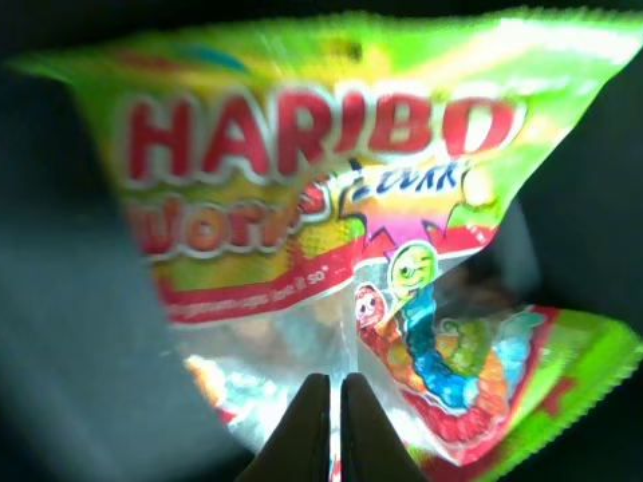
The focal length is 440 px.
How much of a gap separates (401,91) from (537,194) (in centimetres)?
7.2

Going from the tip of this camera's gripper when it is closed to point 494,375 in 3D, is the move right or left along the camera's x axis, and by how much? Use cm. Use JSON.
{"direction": "right", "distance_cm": 5.2}

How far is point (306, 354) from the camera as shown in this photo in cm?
12.7

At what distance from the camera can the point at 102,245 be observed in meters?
0.134

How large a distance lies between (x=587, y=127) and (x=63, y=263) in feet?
0.518

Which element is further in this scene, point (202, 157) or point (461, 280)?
point (461, 280)

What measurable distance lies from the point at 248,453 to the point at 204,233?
0.089 metres

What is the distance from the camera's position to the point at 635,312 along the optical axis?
0.133 metres

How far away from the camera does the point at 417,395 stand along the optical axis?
0.130 metres

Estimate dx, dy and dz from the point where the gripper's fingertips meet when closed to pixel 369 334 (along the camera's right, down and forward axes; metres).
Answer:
(0.013, -0.006, 0.034)

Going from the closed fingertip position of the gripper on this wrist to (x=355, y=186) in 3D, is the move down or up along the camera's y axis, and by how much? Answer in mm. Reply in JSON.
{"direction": "up", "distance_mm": 49}

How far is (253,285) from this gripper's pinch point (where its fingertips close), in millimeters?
42

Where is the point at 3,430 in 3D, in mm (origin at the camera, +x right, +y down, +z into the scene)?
(-99, 59, 136)

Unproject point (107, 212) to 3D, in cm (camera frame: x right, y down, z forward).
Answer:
(-6.4, -0.9, 13.2)

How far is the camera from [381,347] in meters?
0.130

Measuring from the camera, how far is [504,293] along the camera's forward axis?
0.549 feet

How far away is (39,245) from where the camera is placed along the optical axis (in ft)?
0.426

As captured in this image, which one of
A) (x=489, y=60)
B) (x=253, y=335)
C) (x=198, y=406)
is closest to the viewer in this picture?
(x=489, y=60)

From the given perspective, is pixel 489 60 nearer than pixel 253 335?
Yes

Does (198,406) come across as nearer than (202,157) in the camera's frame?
No

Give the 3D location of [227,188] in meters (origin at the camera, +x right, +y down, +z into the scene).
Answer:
(-0.026, -0.014, 0.120)

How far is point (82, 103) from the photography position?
0.377 ft

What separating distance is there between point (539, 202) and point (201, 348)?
0.123 m

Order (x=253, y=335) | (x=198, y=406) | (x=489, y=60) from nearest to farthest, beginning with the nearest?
(x=489, y=60) < (x=253, y=335) < (x=198, y=406)

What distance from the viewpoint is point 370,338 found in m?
0.129

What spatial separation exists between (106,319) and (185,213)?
4.8cm

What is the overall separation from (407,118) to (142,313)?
102 mm
